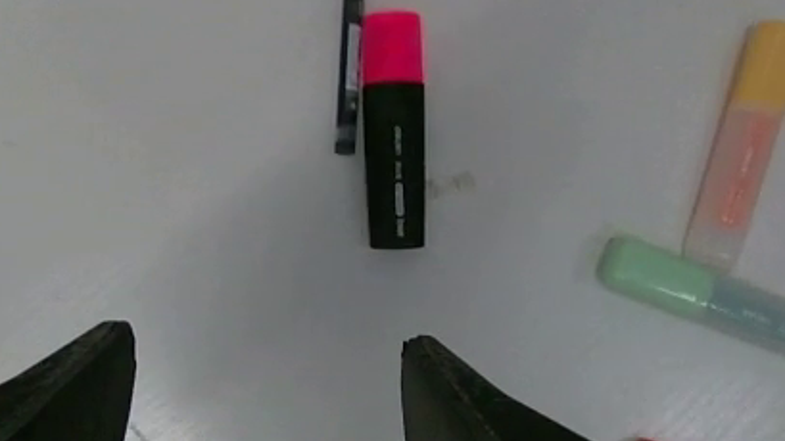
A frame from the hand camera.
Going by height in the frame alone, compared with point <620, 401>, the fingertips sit higher.
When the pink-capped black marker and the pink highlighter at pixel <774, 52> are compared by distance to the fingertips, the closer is the pink-capped black marker.
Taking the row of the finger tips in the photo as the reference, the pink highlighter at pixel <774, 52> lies above it.
